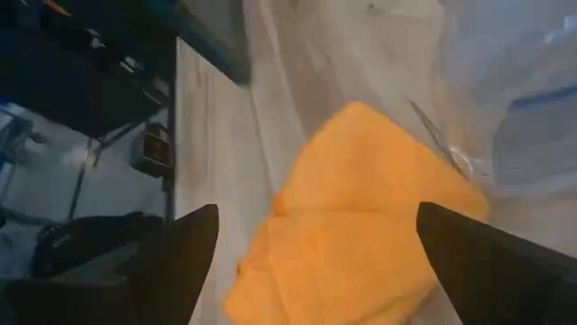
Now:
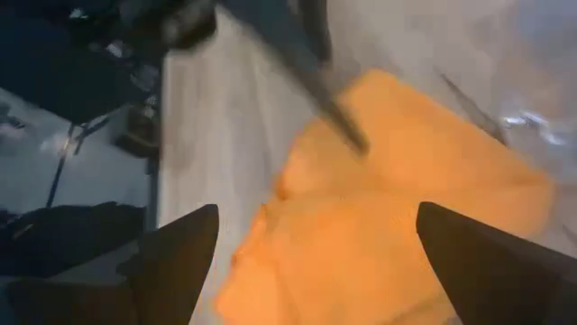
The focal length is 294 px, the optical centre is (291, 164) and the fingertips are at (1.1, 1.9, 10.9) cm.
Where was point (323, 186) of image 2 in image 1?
[313, 206]
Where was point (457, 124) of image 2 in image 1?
[423, 153]
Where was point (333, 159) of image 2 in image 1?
[320, 180]
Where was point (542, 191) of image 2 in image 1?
[479, 212]
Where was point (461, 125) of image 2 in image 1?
[426, 155]
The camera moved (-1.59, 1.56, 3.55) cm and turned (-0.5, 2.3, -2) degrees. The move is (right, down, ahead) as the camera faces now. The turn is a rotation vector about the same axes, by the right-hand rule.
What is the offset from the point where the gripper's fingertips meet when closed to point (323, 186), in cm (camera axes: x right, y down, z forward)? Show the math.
In image 1: (313, 206)
Lens distortion: small
Corrected for the turn = (313, 206) rotated by (0.5, -2.3, 2) degrees = (300, 204)
Parallax in x = 300 - 323 = -23 px
Pixels from centre = 300 - 291 = 9 px
Depth = (focal length * move right - pixels from centre * move ahead) / parallax = (294 * (-1.59) - 9 * 3.55) / (-23) = (-467.46 - 31.95) / (-23) = -499.41 / (-23) = 21.7 cm
Right of the camera = (x - centre x) * depth / focal length = (323 - 291) * 21.7 / 294 = 2.4 cm
Down from the camera = (y - centre y) * depth / focal length = (186 - 164) * 21.7 / 294 = 1.6 cm
From the fingertips = (right, down, depth) - fingertips = (2.4, 1.6, 21.7) - (1.1, 1.9, 10.9) = (1.3, -0.3, 10.8) cm
Would closing now pinch that exact spot? no
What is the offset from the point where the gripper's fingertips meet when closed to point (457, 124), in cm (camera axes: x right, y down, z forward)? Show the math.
In image 1: (423, 153)
Lens distortion: small
Corrected for the turn = (423, 153) rotated by (0.5, -2.3, 2) degrees = (409, 155)
Parallax in x = 409 - 457 = -48 px
Pixels from centre = 409 - 291 = 118 px
Depth = (focal length * move right - pixels from centre * move ahead) / parallax = (294 * (-1.59) - 118 * 3.55) / (-48) = (-467.46 - 418.9) / (-48) = -886.36 / (-48) = 18.5 cm
Right of the camera ~ 10.6 cm
Down from the camera ~ -2.5 cm
From the fingertips = (right, down, depth) - fingertips = (10.6, -2.5, 18.5) - (1.1, 1.9, 10.9) = (9.5, -4.4, 7.6) cm
Would closing now pinch that exact spot? no
